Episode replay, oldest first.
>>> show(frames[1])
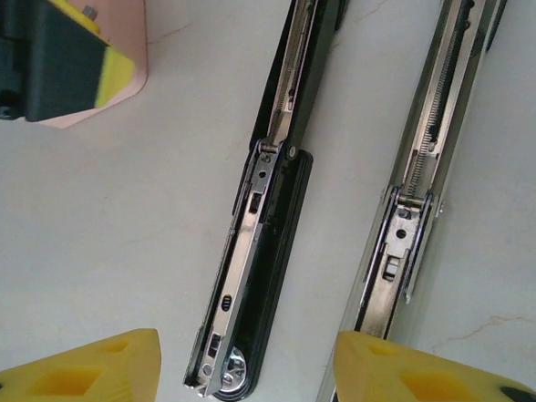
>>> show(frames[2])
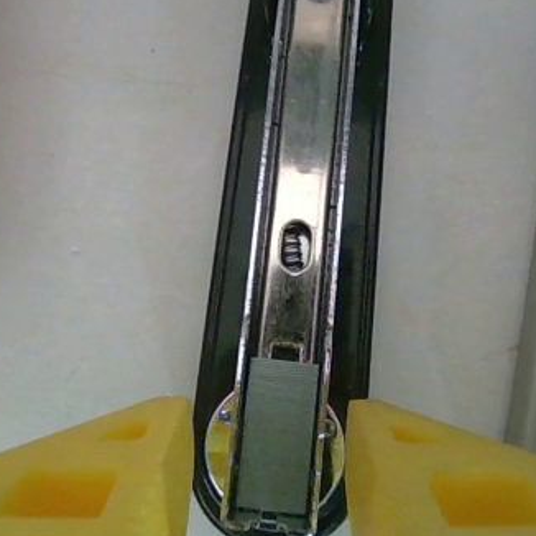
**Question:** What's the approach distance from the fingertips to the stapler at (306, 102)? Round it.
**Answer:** Ignoring sideways offset, the stapler at (306, 102) is ahead of the fingertips along the gripper's pointing direction by 5 cm.

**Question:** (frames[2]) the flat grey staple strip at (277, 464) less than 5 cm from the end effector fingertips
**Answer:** Yes.

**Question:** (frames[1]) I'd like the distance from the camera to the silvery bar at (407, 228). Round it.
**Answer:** The distance between the camera and the silvery bar at (407, 228) comes out to 15 cm.

